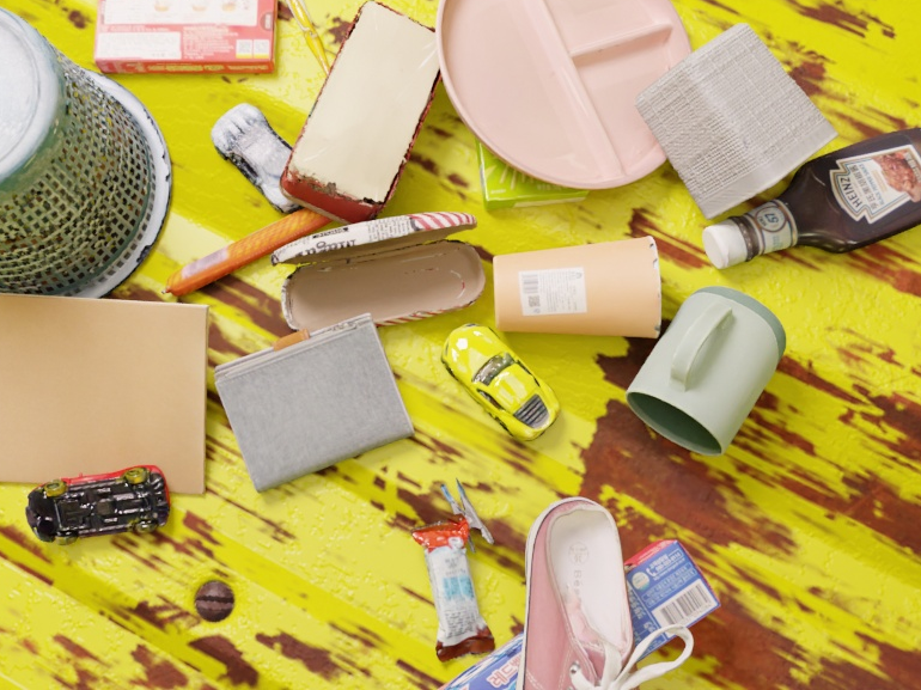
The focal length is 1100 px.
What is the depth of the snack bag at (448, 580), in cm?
80.5
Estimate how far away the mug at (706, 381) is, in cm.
80.7
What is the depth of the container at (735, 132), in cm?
84.9
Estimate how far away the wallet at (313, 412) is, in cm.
84.2
